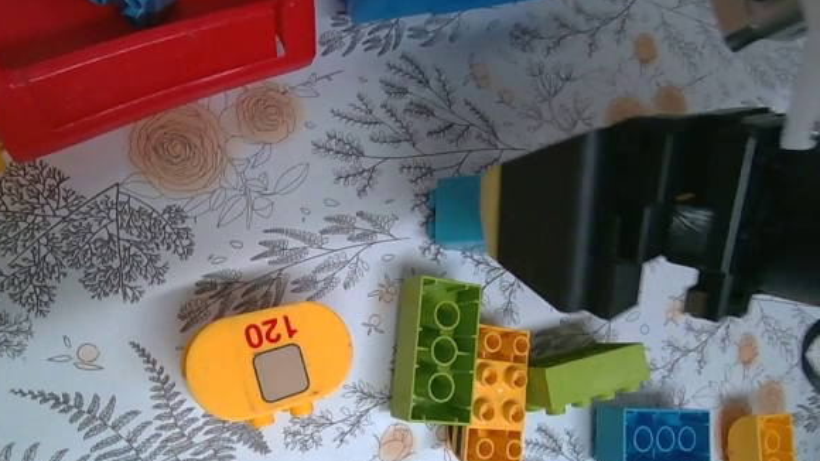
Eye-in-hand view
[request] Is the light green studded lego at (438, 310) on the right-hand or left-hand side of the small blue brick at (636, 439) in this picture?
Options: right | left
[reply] left
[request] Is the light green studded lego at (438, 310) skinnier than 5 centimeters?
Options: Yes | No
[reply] Yes
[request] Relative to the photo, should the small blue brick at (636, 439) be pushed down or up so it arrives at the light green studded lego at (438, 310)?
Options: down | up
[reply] up
